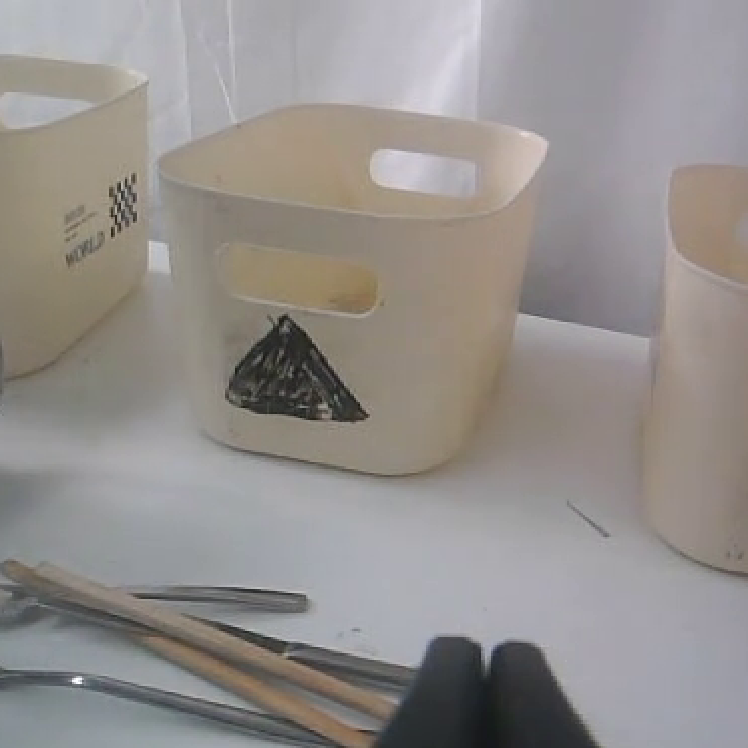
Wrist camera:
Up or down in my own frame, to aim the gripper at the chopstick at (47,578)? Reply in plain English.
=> Go down.
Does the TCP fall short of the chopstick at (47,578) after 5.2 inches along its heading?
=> yes
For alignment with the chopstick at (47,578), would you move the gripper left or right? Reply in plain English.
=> For the chopstick at (47,578), it's left.
